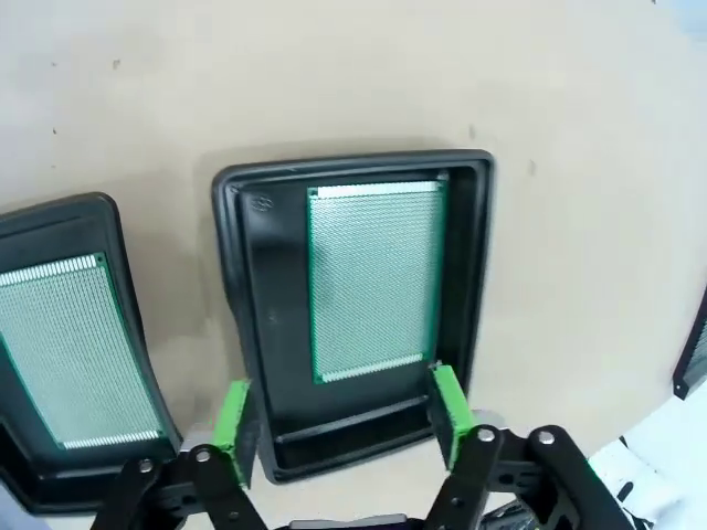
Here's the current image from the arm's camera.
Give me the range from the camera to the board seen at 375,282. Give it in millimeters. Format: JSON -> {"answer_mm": 225}
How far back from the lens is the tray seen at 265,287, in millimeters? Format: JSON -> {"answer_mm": 202}
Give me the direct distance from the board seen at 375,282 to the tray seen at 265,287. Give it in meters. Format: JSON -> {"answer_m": 0.062}
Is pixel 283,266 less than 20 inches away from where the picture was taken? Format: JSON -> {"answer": true}
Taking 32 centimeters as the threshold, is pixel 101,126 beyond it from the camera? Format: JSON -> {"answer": false}
